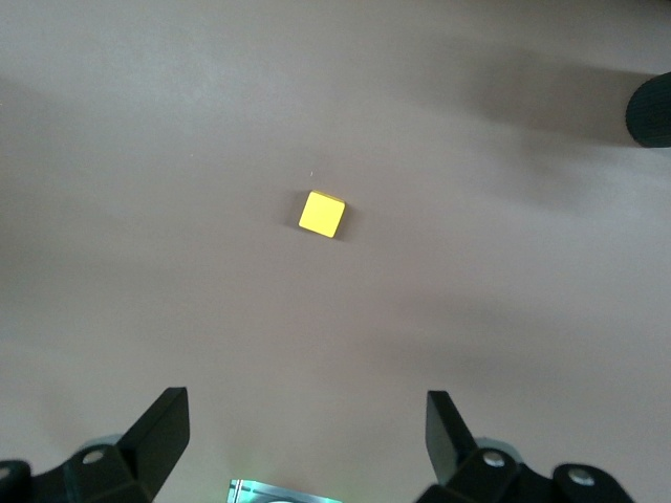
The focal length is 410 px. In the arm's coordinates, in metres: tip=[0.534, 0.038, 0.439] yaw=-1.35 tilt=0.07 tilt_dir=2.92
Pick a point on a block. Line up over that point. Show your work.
Block: pixel (322, 212)
Going straight down, the gripper lands at: (336, 241)
Offset right in the image: about -0.017 m
Offset up in the image: about 0.047 m
Image right, in the arm's axes = (cos(yaw), sin(yaw)) = (cos(-1.35), sin(-1.35)) = (0.219, -0.976)
Image up, in the arm's axes = (-sin(yaw), cos(yaw)) = (0.976, 0.219)
Move = offset right * image right + offset up * image up = -0.017 * (0.219, -0.976) + 0.047 * (0.976, 0.219) = (0.042, 0.027) m
Goal = tip + move = (0.534, 0.038) + (0.042, 0.027) = (0.576, 0.065) m
Length of the move = sqrt(0.042^2 + 0.027^2) = 0.050 m
Already lined up (within 0.02 m)? 0.050 >= 0.02, so no
